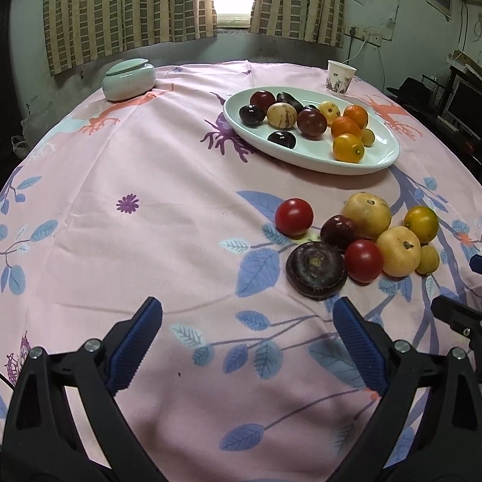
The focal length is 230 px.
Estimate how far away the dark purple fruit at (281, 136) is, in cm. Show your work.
Real span ≈ 2.9 cm
Edges: (271, 133), (296, 142)
Span in the image = √((296 − 271)² + (142 − 133)²) = 27 px
Distance from the camera = focal length × real span / span in the image = 230 × 2.9 / 27 = 24.7 cm
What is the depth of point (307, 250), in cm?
15.8
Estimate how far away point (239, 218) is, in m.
0.196
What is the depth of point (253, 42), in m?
0.842
